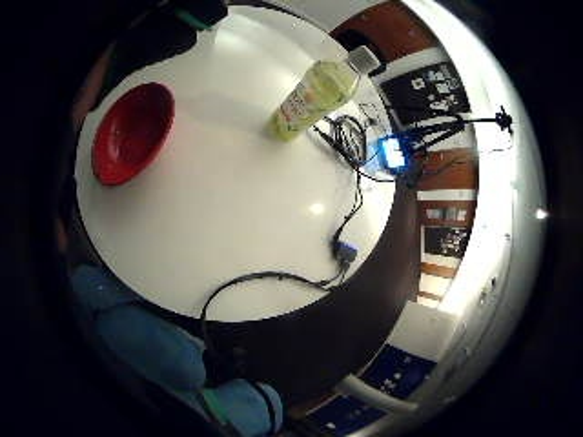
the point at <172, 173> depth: 150 mm
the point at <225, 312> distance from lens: 188 mm
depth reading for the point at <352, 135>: 364 mm
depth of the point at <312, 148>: 284 mm
